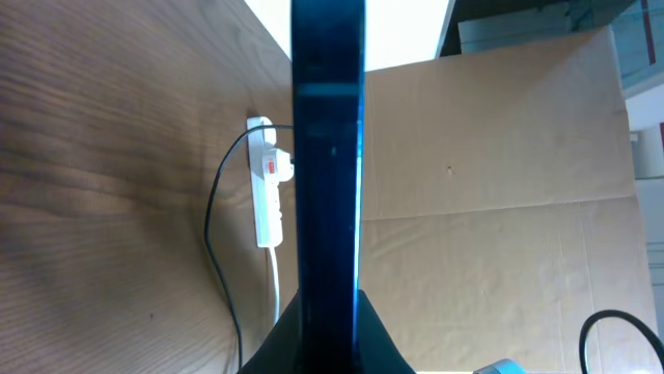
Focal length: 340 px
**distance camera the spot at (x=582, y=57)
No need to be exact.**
33 in

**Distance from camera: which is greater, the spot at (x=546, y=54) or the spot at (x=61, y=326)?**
the spot at (x=546, y=54)

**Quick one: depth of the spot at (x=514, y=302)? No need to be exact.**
34 in

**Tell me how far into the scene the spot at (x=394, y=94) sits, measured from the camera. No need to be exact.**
38 in

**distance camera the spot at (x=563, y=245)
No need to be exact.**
33 in

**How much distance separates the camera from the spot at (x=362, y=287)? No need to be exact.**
37 in

